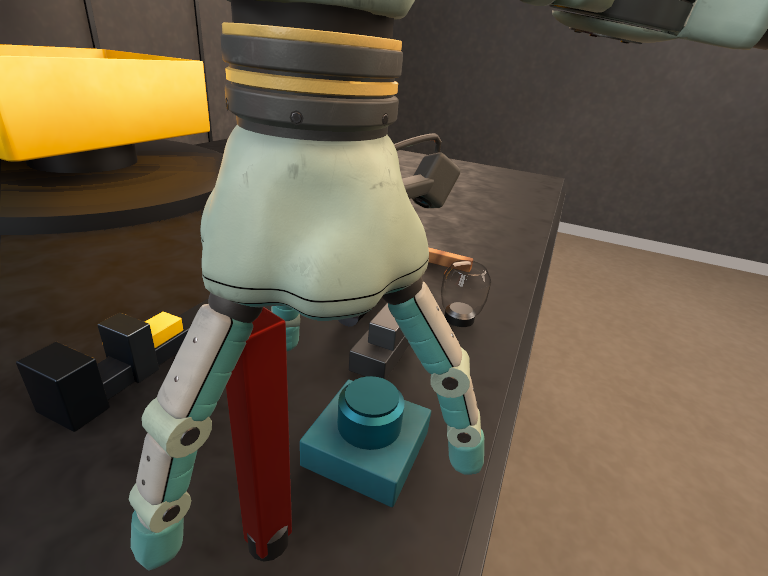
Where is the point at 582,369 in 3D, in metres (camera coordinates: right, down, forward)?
(0.924, 0.379, 2.001)

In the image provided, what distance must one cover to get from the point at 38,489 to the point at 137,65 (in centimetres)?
94.8

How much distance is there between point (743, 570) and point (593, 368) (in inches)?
35.22

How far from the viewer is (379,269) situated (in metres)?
0.14

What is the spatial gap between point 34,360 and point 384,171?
1.497ft

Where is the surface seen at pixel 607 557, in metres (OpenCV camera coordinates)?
(0.641, 0.773, 1.233)

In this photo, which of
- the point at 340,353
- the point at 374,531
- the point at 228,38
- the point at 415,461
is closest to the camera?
the point at 228,38

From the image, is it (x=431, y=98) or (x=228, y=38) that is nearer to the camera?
(x=228, y=38)

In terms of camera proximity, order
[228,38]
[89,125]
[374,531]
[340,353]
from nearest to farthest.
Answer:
[228,38] → [374,531] → [340,353] → [89,125]

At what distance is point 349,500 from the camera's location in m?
0.40

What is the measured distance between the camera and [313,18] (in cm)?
12.0

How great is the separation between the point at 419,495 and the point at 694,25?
42.5cm

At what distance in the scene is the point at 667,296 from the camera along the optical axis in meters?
2.75

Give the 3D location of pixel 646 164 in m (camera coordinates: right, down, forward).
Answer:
(2.115, -0.995, 3.464)

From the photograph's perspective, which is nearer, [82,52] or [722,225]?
[82,52]

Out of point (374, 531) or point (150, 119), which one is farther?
point (150, 119)

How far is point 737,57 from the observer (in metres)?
2.99

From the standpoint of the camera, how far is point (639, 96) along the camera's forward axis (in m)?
3.30

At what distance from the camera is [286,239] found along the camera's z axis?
137mm

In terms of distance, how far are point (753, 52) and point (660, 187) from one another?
1008mm

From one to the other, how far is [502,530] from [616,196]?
3.23 meters

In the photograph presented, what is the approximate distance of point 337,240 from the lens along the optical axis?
0.451 ft

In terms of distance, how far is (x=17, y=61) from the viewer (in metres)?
0.78
